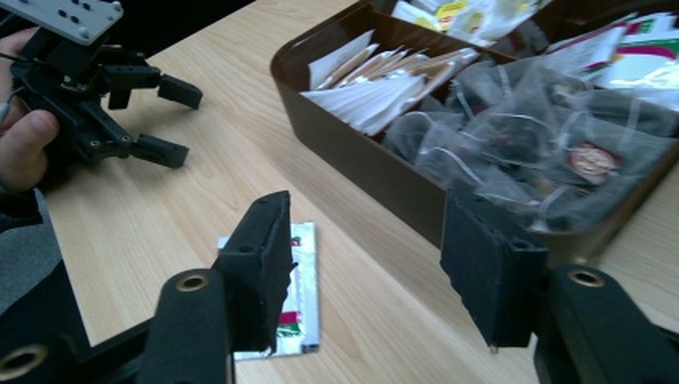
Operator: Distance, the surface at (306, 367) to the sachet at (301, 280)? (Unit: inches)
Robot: Close to 2.0 in.
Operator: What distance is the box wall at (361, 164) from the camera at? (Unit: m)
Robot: 0.230 m or so.
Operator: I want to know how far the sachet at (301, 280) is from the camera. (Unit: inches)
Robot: Looks like 8.6 in.
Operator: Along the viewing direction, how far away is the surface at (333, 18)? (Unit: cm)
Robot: 30.2 cm from the camera.
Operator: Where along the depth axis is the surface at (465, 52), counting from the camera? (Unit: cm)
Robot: Depth: 24.9 cm.
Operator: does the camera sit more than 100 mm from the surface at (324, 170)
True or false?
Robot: true
